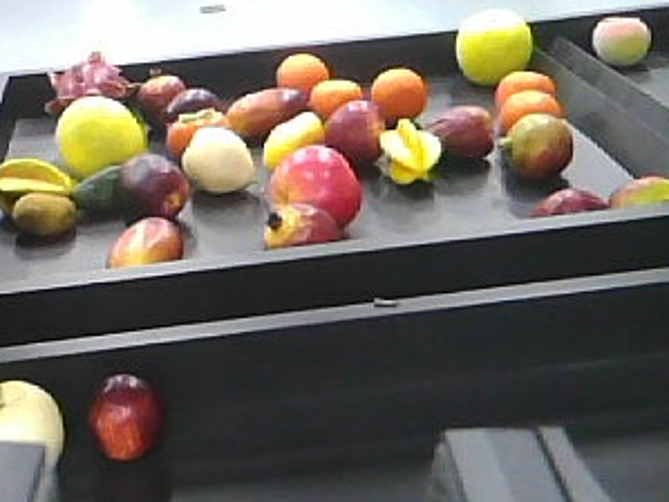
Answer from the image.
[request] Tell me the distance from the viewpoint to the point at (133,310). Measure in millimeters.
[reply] Roughly 1000 millimeters.
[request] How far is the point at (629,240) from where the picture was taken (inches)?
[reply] Close to 41.9 inches.
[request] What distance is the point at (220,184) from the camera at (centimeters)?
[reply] About 131.1 centimeters from the camera.
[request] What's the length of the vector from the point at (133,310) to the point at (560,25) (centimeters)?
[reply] I get 95.9 centimeters.
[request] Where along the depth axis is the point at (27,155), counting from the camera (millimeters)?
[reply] Approximately 1472 millimeters.
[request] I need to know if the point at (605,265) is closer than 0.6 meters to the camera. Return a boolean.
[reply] False
